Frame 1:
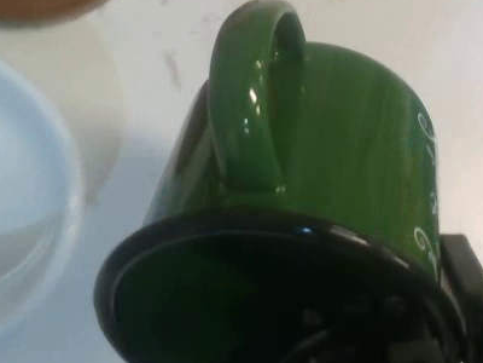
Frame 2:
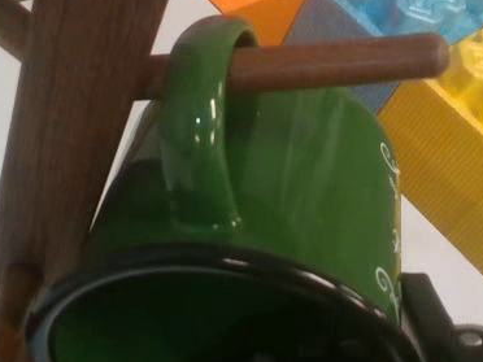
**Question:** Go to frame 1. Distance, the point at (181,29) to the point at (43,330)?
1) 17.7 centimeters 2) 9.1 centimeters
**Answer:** 1)

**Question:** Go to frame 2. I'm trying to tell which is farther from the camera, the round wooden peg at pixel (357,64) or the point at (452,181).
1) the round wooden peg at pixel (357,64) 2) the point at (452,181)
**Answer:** 2)

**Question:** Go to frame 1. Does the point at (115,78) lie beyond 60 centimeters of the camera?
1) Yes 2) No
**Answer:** 2)

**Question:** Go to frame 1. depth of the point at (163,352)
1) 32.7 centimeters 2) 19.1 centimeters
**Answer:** 2)

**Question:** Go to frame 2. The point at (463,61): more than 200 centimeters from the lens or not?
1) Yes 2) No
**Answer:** 2)

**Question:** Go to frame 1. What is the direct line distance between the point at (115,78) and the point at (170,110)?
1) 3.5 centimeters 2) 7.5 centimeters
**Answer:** 1)

